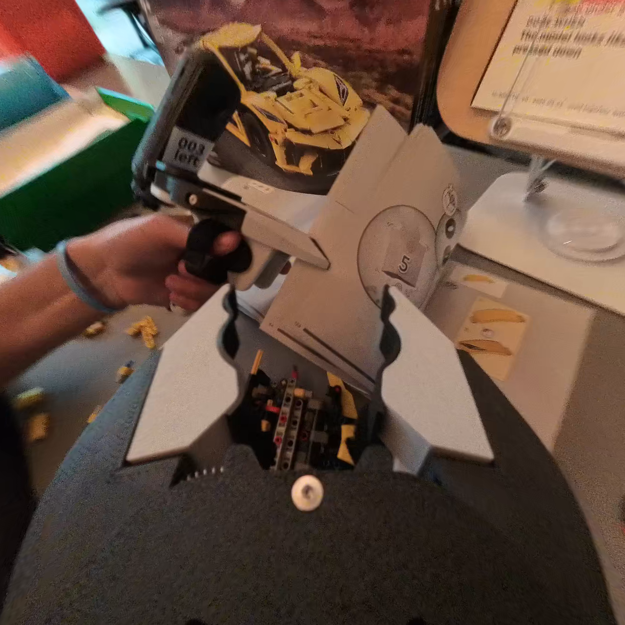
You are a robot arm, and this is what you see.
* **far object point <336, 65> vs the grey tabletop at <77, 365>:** grey tabletop at <77, 365>
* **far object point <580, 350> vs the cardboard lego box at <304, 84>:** cardboard lego box at <304, 84>
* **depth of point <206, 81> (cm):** 18.8
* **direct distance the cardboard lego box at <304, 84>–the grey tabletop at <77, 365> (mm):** 406
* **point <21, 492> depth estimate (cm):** 23.7
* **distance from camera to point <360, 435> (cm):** 21.1
